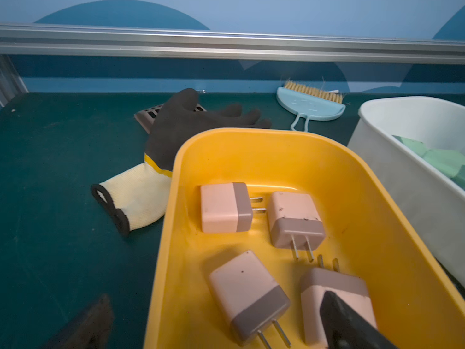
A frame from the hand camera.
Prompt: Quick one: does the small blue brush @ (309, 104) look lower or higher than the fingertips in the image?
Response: In the image, the small blue brush @ (309, 104) appears higher than the fingertips.

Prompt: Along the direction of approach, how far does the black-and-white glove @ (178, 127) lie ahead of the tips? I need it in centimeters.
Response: Looks like 18.4 centimeters.

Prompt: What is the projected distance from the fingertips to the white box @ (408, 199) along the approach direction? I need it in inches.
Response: About 4.1 inches.

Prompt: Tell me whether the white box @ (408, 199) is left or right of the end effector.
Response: The white box @ (408, 199)? right.

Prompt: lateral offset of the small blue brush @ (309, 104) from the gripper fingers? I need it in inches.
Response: For the small blue brush @ (309, 104): 6.3 inches to the right.

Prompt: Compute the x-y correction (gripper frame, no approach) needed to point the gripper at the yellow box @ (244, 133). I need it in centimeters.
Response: The sideways and vertical offset from the gripper's axis to the yellow box @ (244, 133) is 2.7 centimeters to the right and 2.9 centimeters up.

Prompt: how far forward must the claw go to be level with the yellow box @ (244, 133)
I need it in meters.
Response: 0.131 meters along the approach axis.

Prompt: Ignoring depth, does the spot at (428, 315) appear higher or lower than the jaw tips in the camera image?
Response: The spot at (428, 315) is lower in the camera image.

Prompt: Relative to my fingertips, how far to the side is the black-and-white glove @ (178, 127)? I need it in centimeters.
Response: From here, 4.4 centimeters to the left.

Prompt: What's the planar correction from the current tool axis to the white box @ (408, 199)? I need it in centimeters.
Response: To center the white box @ (408, 199) on the tool axis, the gripper moves 18.0 centimeters to the right and 2.2 centimeters down.

